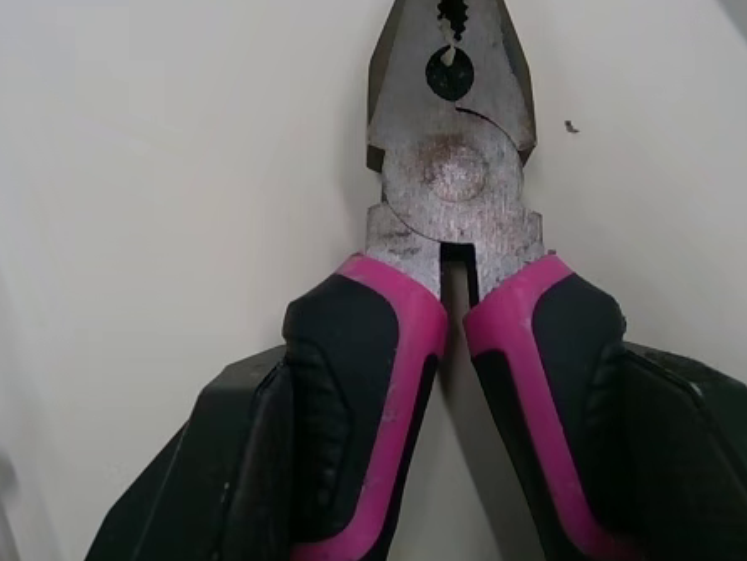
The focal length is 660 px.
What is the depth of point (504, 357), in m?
0.08
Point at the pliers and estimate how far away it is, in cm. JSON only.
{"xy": [451, 104], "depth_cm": 10.4}
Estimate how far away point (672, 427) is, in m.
0.08
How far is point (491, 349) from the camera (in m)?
0.09
